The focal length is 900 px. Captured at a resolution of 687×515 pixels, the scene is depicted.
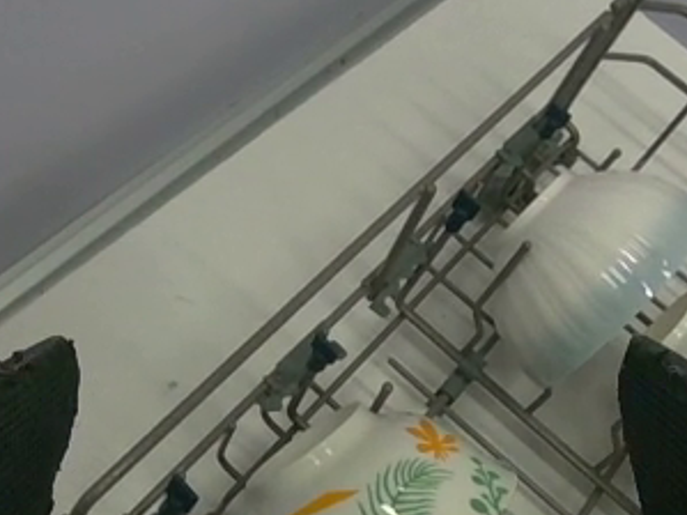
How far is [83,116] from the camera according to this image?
47.6 cm

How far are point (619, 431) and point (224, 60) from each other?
312 millimetres

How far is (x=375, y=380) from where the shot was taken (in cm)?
45.1

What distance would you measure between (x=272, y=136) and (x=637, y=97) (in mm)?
262

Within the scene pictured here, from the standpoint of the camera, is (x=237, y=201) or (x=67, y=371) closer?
(x=67, y=371)

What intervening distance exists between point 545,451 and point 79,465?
22.5 centimetres

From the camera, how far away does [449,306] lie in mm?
474

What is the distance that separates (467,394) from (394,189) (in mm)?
138

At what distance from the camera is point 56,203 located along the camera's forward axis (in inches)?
19.92

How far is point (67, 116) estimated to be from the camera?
1.527 feet

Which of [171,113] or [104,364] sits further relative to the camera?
[171,113]

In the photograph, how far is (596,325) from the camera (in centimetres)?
37.4

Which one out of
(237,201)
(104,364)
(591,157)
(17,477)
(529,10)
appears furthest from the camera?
(529,10)

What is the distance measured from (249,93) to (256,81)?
1.1cm

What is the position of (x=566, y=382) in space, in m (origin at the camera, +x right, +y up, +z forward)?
(0.117, -0.066, 0.463)

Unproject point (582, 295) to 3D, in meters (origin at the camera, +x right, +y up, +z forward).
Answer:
(0.101, -0.016, 0.374)

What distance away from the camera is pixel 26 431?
12.9cm

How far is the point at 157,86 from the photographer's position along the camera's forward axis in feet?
1.675

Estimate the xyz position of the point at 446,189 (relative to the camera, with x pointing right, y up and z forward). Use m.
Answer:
(0.063, 0.041, 0.539)

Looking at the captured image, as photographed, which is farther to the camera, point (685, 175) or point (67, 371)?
point (685, 175)

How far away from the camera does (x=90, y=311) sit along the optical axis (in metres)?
0.453

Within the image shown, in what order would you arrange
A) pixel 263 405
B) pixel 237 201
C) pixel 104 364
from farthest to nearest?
pixel 237 201 > pixel 104 364 > pixel 263 405

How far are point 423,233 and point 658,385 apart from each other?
310 mm
